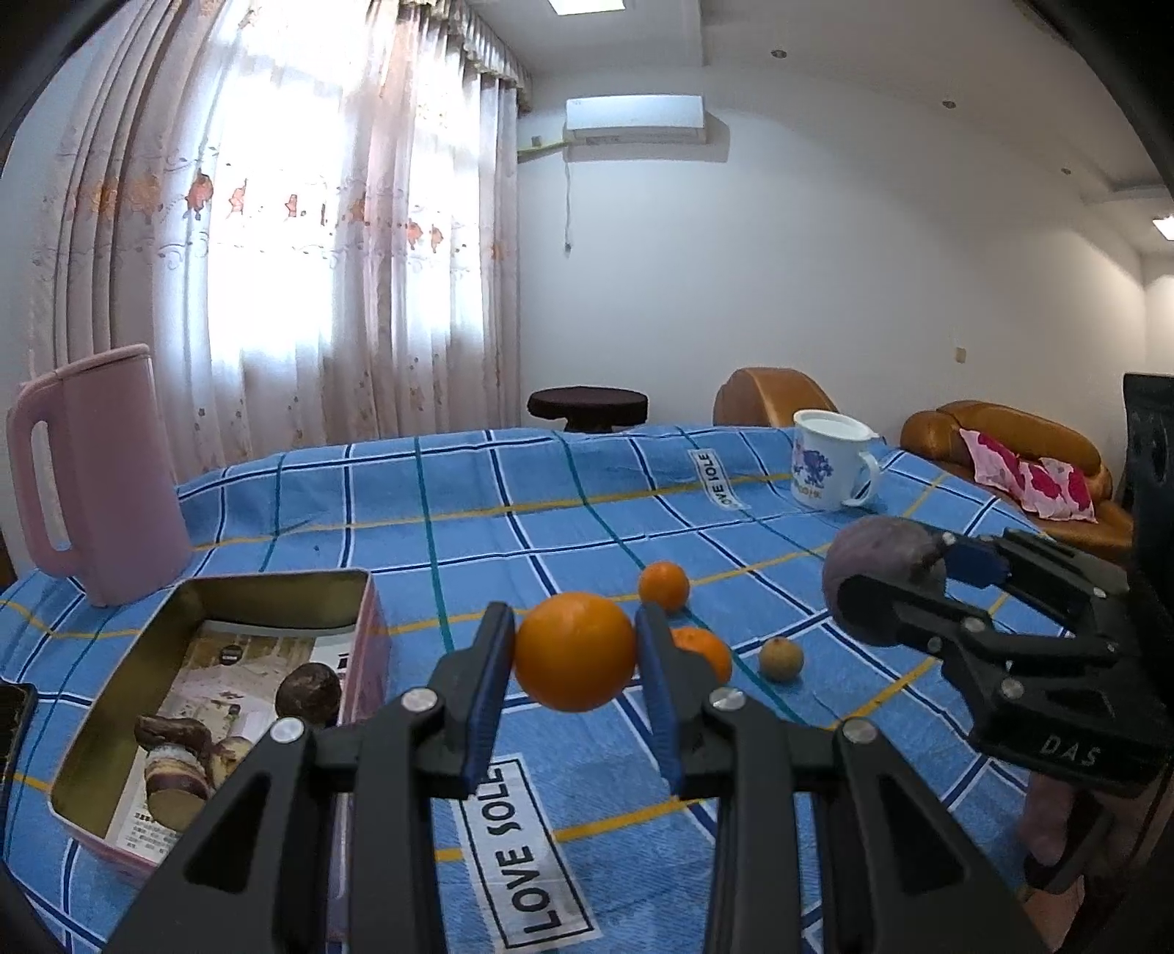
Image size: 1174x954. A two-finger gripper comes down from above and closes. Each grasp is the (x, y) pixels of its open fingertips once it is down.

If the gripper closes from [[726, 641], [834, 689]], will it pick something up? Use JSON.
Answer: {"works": true}

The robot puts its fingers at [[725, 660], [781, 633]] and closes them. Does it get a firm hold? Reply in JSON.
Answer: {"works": false, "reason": "slips"}

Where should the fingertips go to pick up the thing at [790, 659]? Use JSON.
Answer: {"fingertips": [[750, 682], [804, 649]]}

